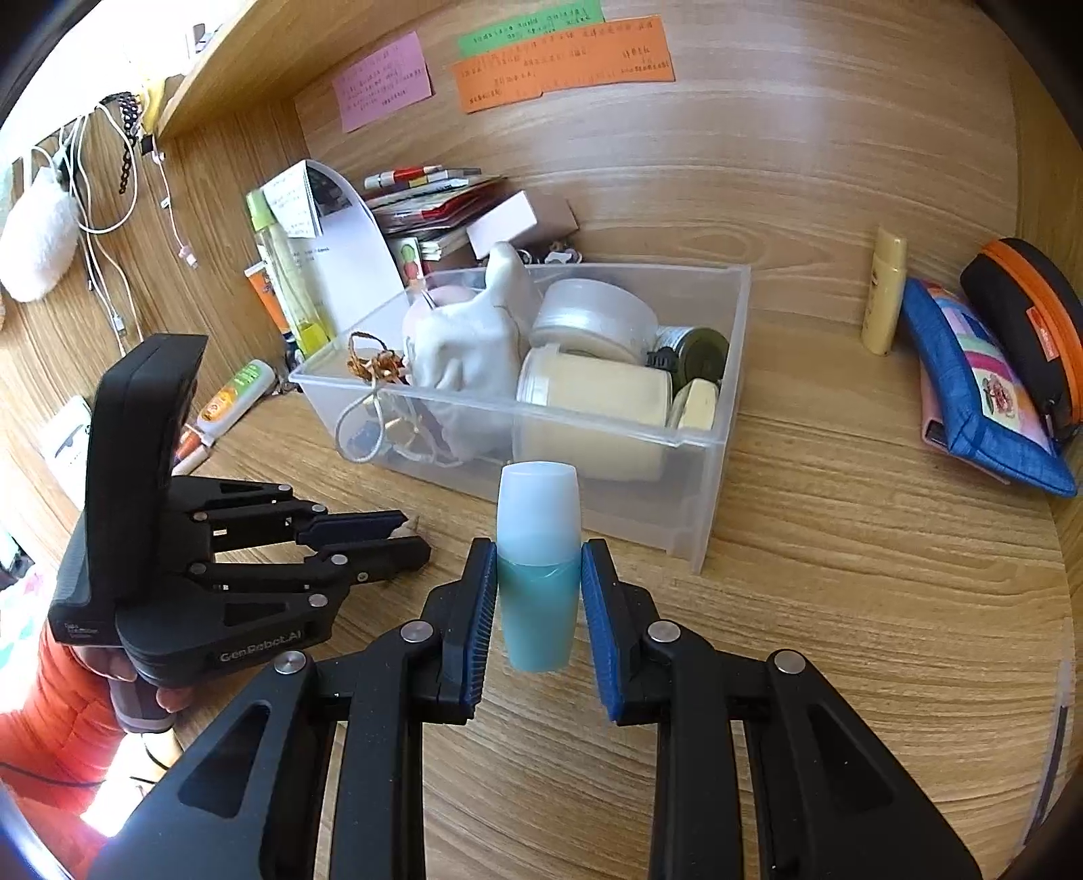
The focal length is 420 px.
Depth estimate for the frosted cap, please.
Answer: 12 cm
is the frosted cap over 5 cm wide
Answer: no
